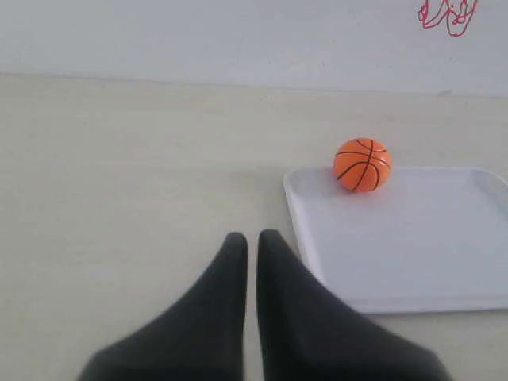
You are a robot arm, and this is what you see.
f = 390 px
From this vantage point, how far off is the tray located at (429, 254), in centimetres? 37.1 centimetres
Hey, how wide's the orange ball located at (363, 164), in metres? 0.061 metres
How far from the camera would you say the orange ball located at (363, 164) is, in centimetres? 40.9 centimetres
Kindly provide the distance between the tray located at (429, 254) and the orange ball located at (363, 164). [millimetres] 106 millimetres
